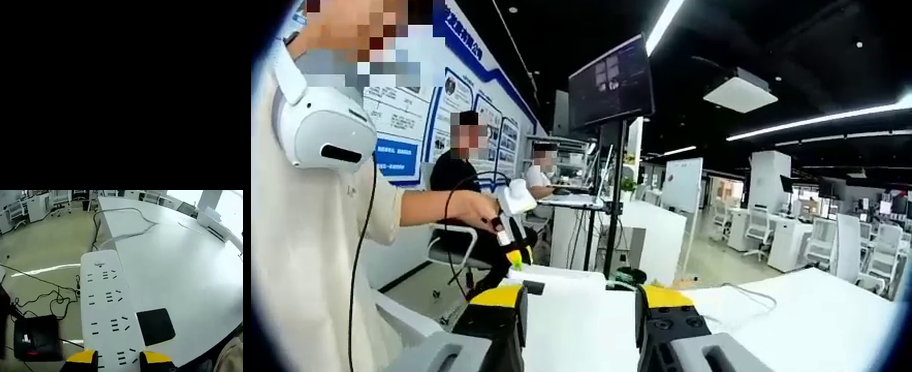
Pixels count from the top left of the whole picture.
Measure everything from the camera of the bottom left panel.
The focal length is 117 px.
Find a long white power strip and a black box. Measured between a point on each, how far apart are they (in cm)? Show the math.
Long white power strip: at (108, 314), depth ≈ 15.0 cm
Black box: at (36, 338), depth ≈ 70.4 cm
Gap across the image ≈ 67.1 cm
Depth gap = 70.4 - 15.0 = 55.4 cm
Total distance = √(gap across the image² + depth gap²) = √(67.1² + 55.4²) = 87.0 cm
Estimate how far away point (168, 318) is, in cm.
17.0
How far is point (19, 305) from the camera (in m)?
0.879
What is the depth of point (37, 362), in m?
0.666
